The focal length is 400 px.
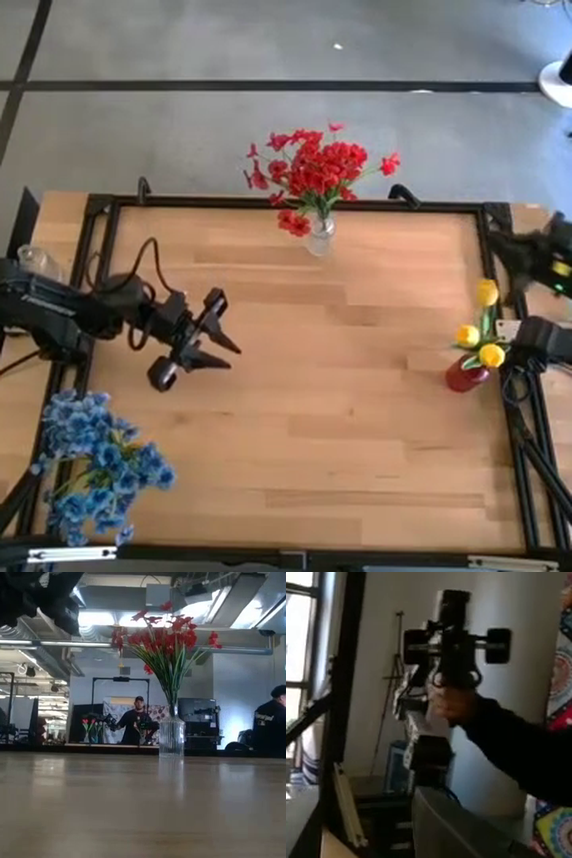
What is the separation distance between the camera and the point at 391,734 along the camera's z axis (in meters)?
3.766

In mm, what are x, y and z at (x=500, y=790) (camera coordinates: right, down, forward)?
(514, 569, 3215)

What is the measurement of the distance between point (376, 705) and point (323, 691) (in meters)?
2.967

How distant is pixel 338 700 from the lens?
0.676m

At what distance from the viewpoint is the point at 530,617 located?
310.5 centimetres

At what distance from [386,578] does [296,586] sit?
2.499 feet

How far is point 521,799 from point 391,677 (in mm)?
1480

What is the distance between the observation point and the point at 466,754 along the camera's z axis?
338.5 cm

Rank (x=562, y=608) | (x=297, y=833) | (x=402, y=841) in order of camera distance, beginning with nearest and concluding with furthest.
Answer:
(x=297, y=833) < (x=402, y=841) < (x=562, y=608)

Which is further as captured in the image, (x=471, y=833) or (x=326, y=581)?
(x=326, y=581)

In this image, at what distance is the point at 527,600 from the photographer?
3121 mm

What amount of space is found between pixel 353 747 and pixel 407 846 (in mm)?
2798

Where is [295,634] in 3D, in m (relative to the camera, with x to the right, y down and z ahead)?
(-1.160, -0.708, 3.387)

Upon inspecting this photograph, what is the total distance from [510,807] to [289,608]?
7.882 ft

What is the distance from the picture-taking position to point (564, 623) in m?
1.975

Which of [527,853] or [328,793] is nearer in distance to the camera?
[527,853]

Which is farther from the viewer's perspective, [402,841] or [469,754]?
[469,754]

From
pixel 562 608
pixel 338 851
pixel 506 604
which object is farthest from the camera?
pixel 506 604

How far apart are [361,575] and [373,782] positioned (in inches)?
121.31

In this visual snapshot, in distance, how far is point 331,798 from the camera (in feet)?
2.248

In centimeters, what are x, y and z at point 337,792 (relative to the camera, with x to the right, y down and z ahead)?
(-15.6, 13.4, 67.6)

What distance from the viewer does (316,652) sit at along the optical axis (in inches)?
136.58

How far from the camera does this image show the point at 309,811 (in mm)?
80
